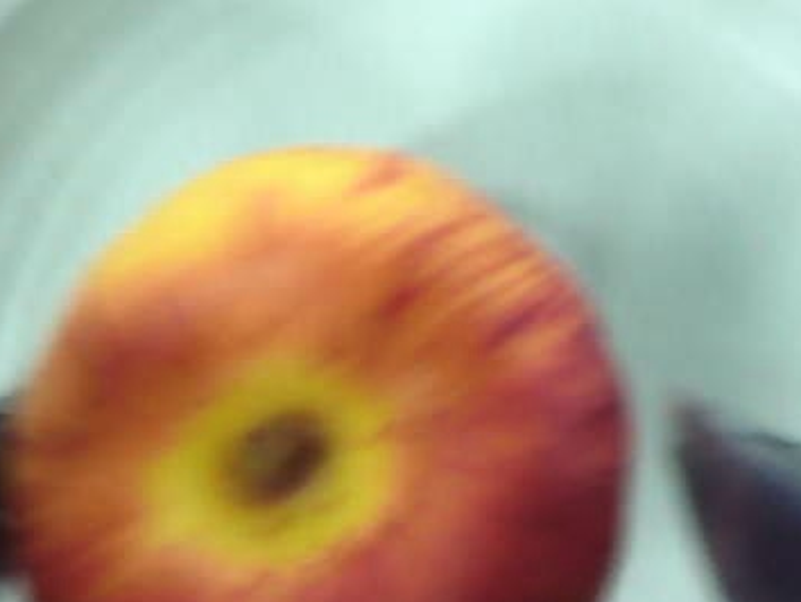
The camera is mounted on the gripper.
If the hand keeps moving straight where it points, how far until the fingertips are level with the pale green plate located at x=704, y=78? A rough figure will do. 2 in
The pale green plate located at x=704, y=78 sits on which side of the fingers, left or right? right
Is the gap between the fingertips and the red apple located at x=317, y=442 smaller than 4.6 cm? yes
